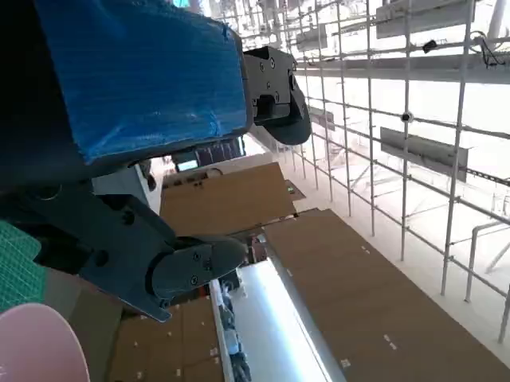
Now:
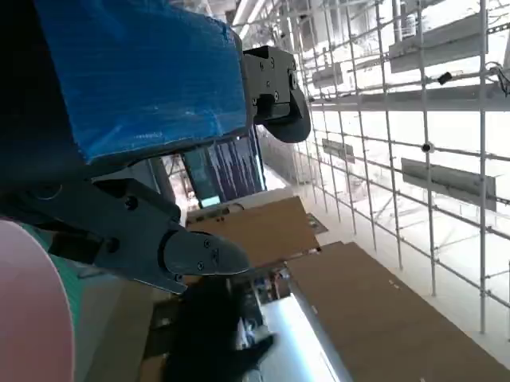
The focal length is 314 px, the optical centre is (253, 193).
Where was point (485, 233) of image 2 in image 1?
[454, 203]
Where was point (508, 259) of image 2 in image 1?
[471, 228]
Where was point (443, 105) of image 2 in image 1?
[425, 74]
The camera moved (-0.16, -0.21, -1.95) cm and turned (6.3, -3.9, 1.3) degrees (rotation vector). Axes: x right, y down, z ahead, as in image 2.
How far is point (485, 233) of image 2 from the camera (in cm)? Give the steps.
Match in image 1: (454, 203)
Lens distortion: small
With the camera's turn undone = (454, 203) rotated by (-6.3, 3.9, -1.3) degrees = (488, 234)
Disparity in x = 488 - 485 = 3 px, too small to triangulate
Depth by eye: about 247.3 cm
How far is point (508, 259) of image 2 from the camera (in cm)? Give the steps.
Match in image 1: (471, 228)
Lens distortion: small
With the camera's turn undone = (471, 228) rotated by (-6.3, 3.9, -1.3) degrees = (510, 261)
Disparity in x = 510 - 508 = 2 px, too small to triangulate
Depth by eye: about 234.0 cm
